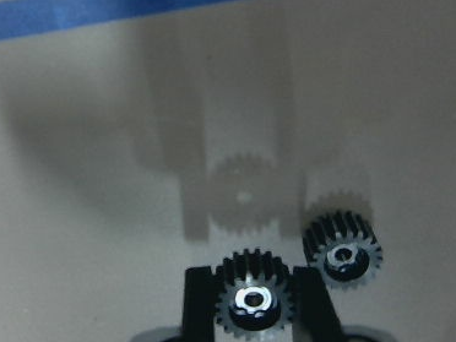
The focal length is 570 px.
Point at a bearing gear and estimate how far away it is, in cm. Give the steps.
Location: (342, 247)
Edges: (325, 216), (359, 284)
Size in pixels = √((359 - 325)² + (284 - 216)²) = 76 px
Physical size ≈ 2.2 cm
Depth = focal length × physical size / size in pixels = 570 × 2.2 / 76 = 16.5 cm
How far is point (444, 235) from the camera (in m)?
0.173
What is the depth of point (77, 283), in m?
0.175
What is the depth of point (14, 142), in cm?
15.5
